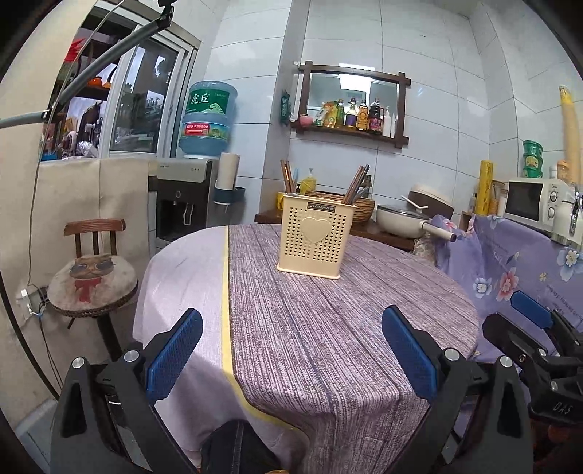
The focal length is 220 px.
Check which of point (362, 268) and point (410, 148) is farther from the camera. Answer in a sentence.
That would be point (410, 148).

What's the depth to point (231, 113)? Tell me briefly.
98 centimetres or so.

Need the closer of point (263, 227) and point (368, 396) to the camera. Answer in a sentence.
The closer one is point (368, 396).

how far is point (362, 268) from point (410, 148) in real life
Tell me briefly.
roughly 117 centimetres

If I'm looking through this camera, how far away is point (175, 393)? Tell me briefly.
Somewhere near 23 centimetres.

